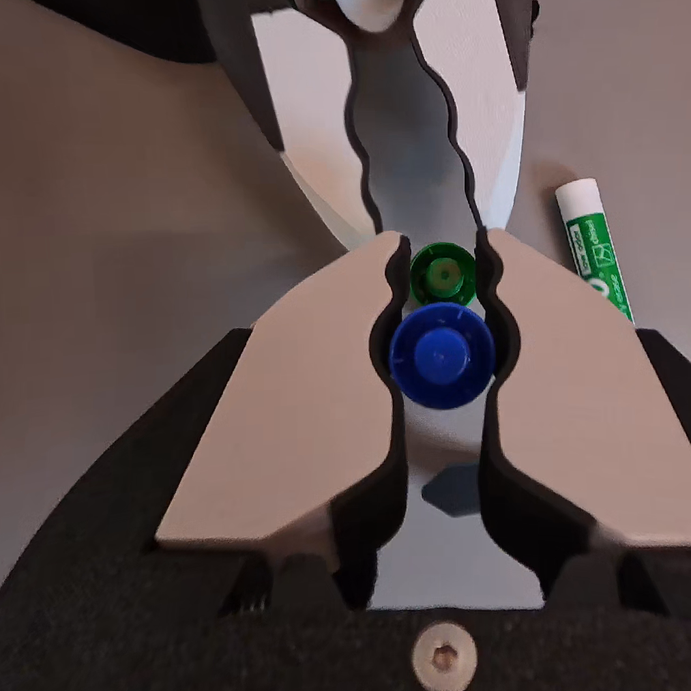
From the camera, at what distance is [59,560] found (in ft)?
0.23

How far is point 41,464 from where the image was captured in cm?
29.8

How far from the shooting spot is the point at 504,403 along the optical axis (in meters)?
0.08

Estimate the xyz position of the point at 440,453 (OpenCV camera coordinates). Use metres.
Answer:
(0.045, 0.047, 0.249)

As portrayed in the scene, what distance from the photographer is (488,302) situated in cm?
10.1

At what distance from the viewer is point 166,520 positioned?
0.07 metres

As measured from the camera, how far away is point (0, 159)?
310 mm

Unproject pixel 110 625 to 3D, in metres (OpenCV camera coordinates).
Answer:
(-0.022, 0.027, 0.065)

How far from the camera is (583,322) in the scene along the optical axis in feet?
0.30

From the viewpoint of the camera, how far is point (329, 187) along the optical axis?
7.11 inches

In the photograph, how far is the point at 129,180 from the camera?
0.957 ft
